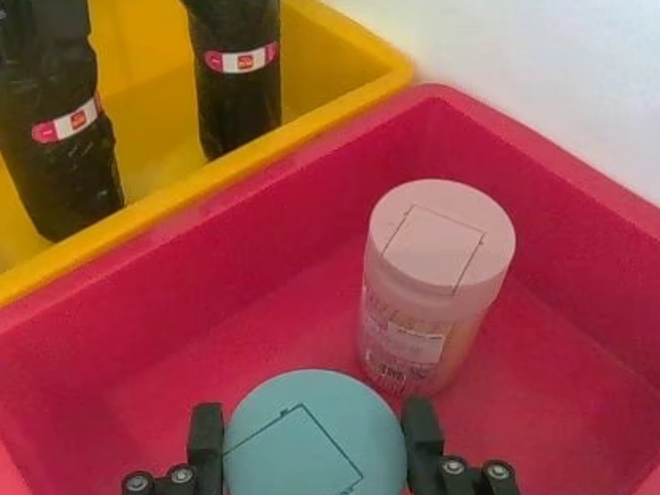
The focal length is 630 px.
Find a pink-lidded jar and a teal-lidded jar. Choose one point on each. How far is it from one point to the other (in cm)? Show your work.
Pink-lidded jar: at (433, 285), depth ~ 20.0 cm
Teal-lidded jar: at (310, 462), depth ~ 15.4 cm
Difference across the image ~ 6.0 cm
Depth difference = 20.0 - 15.4 = 4.6 cm
Distance = sqrt(difference across the image**2 + depth difference**2) = sqrt(6.0**2 + 4.6**2) = 7.6 cm
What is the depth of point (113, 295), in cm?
22.5
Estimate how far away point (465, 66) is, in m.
0.281
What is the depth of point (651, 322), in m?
0.247
